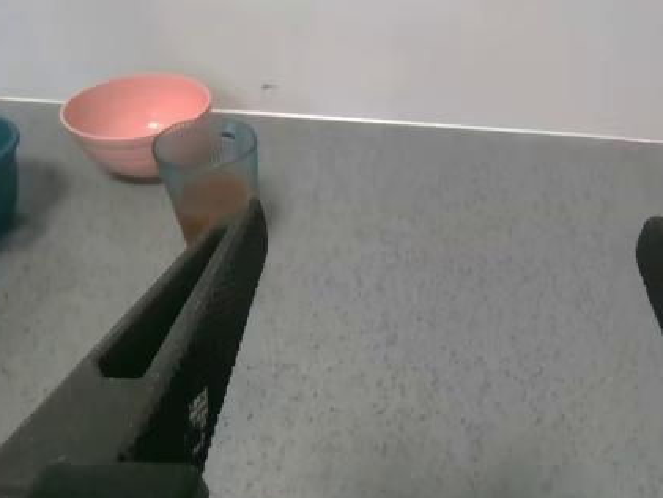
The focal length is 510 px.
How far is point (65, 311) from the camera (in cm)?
42.0
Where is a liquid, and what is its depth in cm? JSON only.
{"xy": [216, 194], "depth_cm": 42.1}
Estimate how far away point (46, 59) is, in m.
0.638
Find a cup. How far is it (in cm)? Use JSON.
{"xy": [207, 147], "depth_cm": 46.8}
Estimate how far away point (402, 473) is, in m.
0.342
